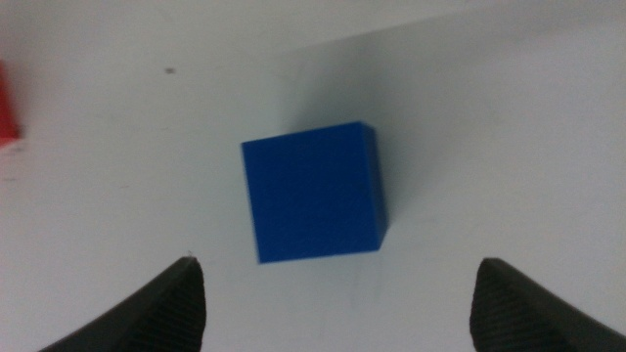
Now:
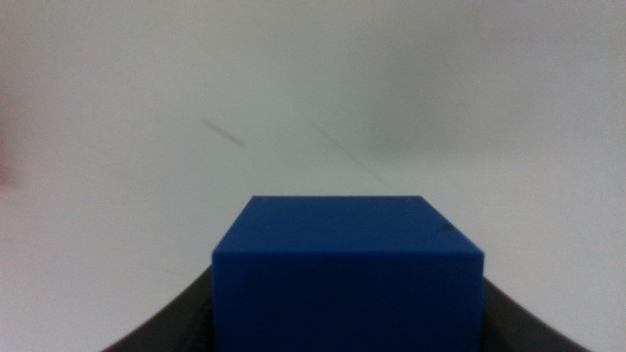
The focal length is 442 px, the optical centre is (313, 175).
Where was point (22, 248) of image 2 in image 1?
[13, 184]
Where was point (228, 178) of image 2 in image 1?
[154, 95]
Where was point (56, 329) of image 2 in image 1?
[47, 248]
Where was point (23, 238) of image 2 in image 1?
[13, 174]
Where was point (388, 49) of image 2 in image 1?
out of view
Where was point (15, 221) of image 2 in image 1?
[6, 162]
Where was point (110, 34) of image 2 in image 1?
out of view
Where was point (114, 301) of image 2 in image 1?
[85, 218]
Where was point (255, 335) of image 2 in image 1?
moved
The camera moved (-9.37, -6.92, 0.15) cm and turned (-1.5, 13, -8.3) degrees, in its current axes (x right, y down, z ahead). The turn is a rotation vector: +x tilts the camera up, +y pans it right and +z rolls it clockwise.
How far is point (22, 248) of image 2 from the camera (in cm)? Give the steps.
Same point in image 1: (13, 184)
Lens distortion: small
Corrected for the turn = (13, 184) rotated by (1.5, -13, 8.3) degrees = (-161, 112)
Disparity in x = -161 − 22 = -183 px
Pixels from centre = -161 − 313 = -474 px
Depth = (focal length × move right − pixels from centre × move ahead) ÷ disparity = (442 × (-9.37) − (-474) × 0.15) ÷ (-183) = (-4141.54 − (-71.1)) ÷ (-183) = -4070.44 ÷ (-183) = 22.2 cm
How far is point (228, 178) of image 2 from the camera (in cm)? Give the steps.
Same point in image 1: (154, 95)
Lens distortion: small
Corrected for the turn = (154, 95) rotated by (1.5, -13, 8.3) degrees = (44, 40)
Disparity in x = 44 − 228 = -184 px
Pixels from centre = 44 − 313 = -269 px
Depth = (focal length × move right − pixels from centre × move ahead) ÷ disparity = (442 × (-9.37) − (-269) × 0.15) ÷ (-184) = (-4141.54 − (-40.35)) ÷ (-184) = -4101.19 ÷ (-184) = 22.3 cm
